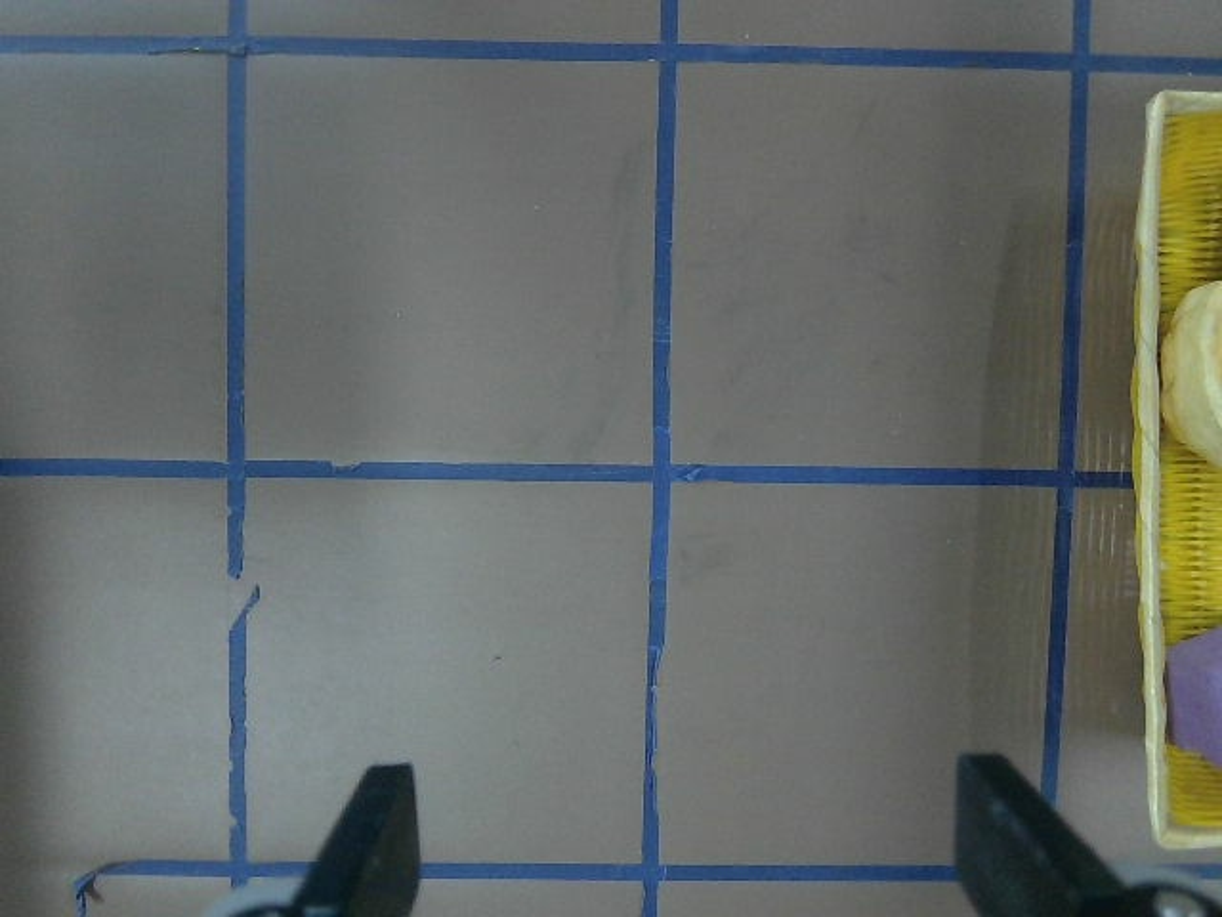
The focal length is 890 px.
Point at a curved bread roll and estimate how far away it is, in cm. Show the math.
Location: (1190, 344)
Edge pixels: (1191, 291), (1191, 449)
Apparent span = 449 - 291 = 158 px
Actual span ≈ 8.6 cm
Depth = focal length × actual span / apparent span = 890 × 8.6 / 158 = 48.4 cm
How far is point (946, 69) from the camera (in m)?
0.50
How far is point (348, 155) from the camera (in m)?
0.50
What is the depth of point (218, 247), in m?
0.50
